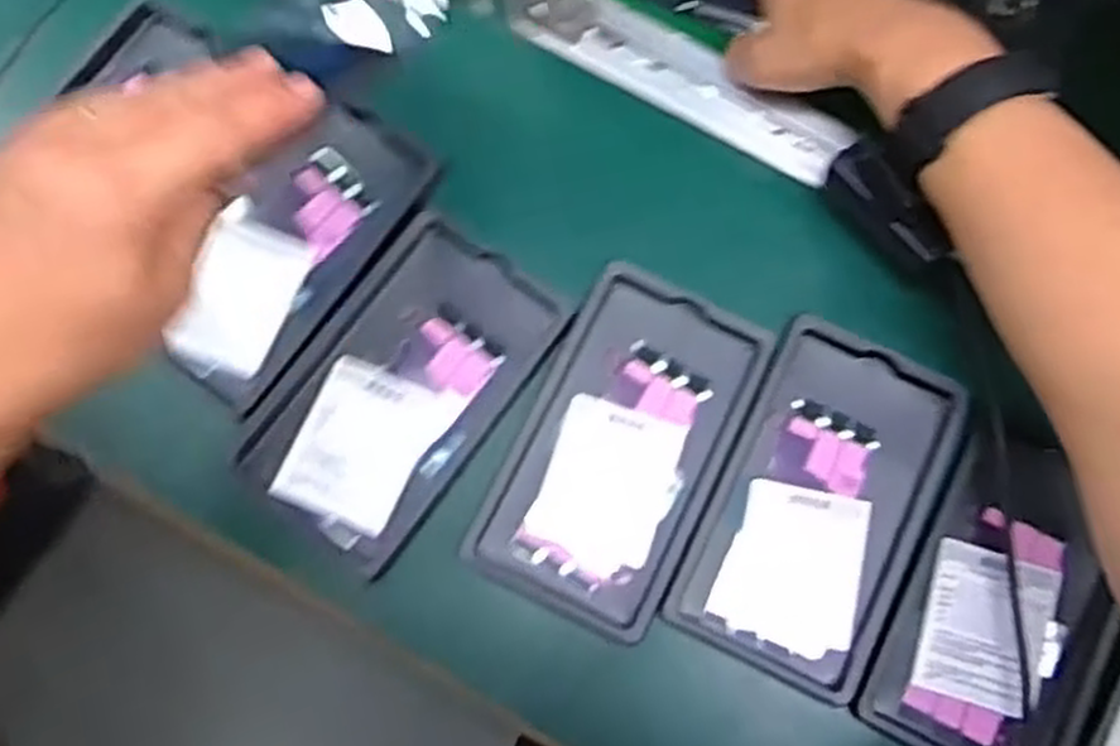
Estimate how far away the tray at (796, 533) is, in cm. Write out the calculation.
Edges: (894, 354), (753, 665)
Physical span ≈ 16.1 cm
Span in pixels = √((894 - 753)² + (665 - 354)²) = 341 px
Focal length ≈ 1000 px
Depth = focal length · physical span / span in pixels = 1000 · 16.1 / 341 = 47.2 cm
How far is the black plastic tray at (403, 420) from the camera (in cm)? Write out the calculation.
Edges: (501, 258), (294, 529)
Physical span ≈ 16.4 cm
Span in pixels = √((501 - 294)² + (529 - 258)²) = 341 px
Depth = focal length · physical span / span in pixels = 1000 · 16.4 / 341 = 48.1 cm
